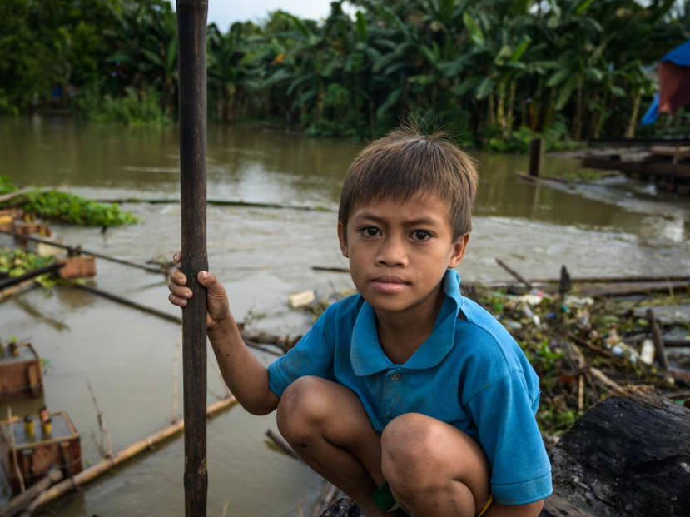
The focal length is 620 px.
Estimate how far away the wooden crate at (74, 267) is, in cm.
557.4
